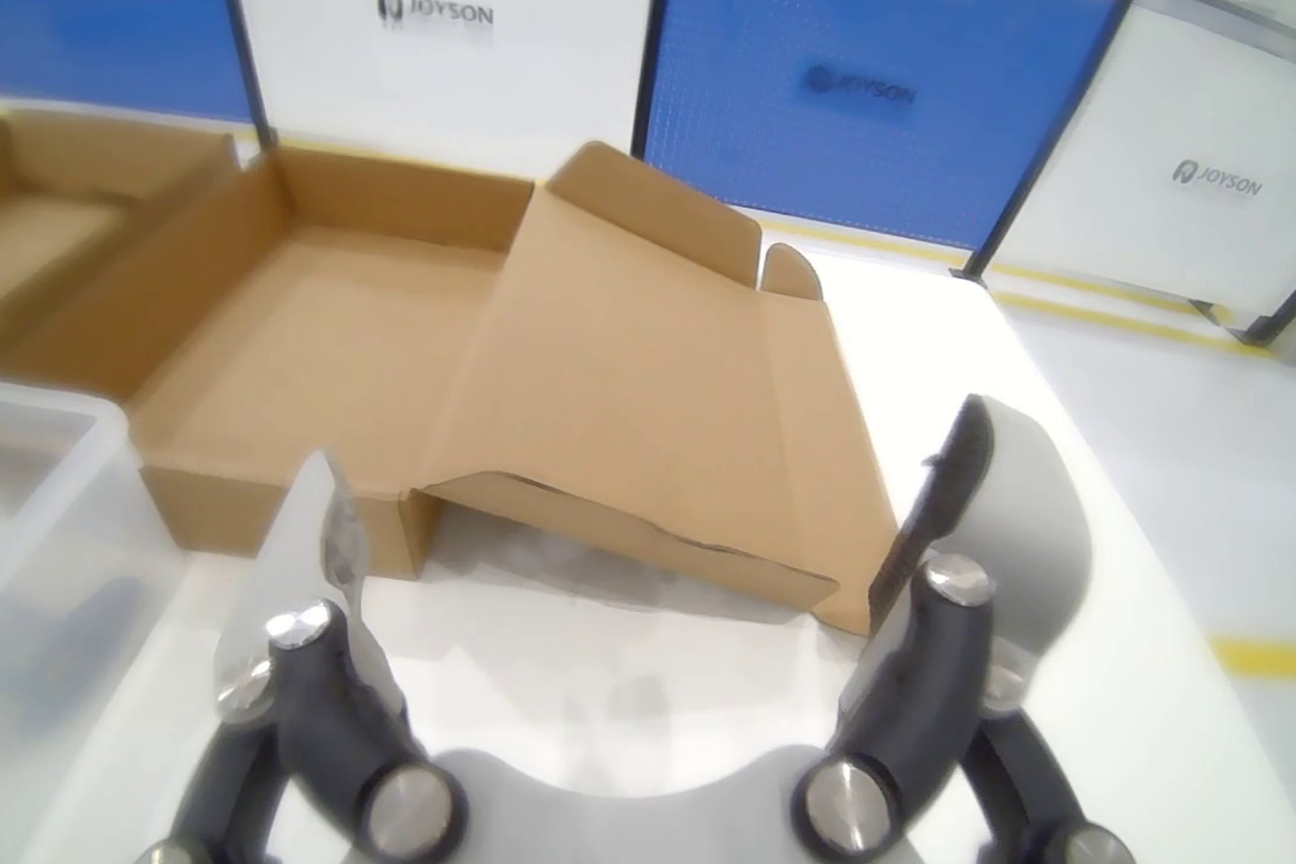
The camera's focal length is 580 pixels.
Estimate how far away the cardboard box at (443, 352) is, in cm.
35.5
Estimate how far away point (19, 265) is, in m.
0.404
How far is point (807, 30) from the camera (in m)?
1.934
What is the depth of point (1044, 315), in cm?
245.3
